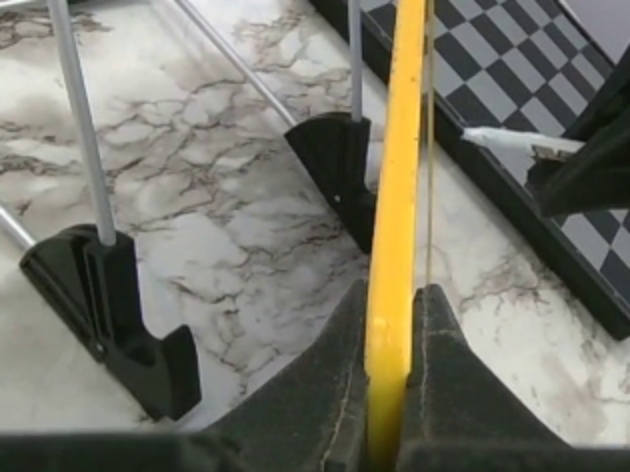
Query: Depth of the spot at pixel (441, 143) minus depth of the spot at pixel (341, 181)?
Result: 0.106 m
Query: How far off is the spot at pixel (217, 171) from whoever took this picture?
Result: 0.360 m
Query: From the camera, how far is the spot at pixel (359, 419)?
Result: 0.088 m
Query: Determine whether the spot at pixel (69, 307) is located at a distance greater than 0.6 m from the camera.
Result: nope
Query: I need the actual distance from the spot at pixel (471, 371) to the spot at pixel (359, 419), not the on-screen one.
Result: 0.021 m
Query: How far away does the spot at pixel (471, 371) sit from the point where this was shot?
Result: 0.102 m
Query: camera to the spot at pixel (121, 371) distance pls
Result: 0.272 m
